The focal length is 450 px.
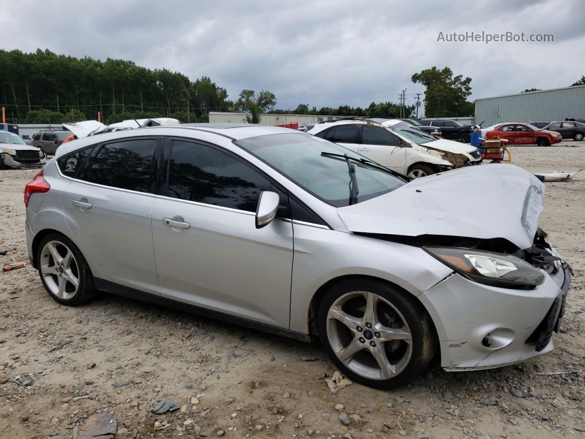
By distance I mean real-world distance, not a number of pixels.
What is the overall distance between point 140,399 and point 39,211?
2.20 m

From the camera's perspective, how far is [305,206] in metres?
2.88

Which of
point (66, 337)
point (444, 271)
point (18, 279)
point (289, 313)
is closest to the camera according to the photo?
point (444, 271)

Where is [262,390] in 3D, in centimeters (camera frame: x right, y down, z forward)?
(-19, 107, 284)

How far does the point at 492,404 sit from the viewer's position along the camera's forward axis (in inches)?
104

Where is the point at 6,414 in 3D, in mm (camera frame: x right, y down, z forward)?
(-1698, 1155, 2682)

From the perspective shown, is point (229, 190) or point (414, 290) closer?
point (414, 290)

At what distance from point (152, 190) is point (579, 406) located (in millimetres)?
3142

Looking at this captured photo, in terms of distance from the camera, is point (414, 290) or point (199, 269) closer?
point (414, 290)

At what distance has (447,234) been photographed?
2.54 meters

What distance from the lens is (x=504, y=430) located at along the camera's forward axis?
2420 mm

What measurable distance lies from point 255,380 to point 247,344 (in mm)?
495

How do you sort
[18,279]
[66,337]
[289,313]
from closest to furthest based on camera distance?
1. [289,313]
2. [66,337]
3. [18,279]

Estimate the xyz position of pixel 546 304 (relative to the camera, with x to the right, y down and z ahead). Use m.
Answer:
(1.40, 0.47, 2.48)

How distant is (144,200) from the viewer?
347 cm

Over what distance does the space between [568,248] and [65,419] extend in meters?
5.67

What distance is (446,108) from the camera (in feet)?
239

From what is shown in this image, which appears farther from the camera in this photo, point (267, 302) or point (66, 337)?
point (66, 337)

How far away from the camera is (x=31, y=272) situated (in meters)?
5.15

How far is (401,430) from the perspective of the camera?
2.44 meters

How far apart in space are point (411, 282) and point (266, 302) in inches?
40.3

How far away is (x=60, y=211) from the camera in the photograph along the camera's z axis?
3.92m

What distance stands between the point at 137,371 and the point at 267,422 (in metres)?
1.09
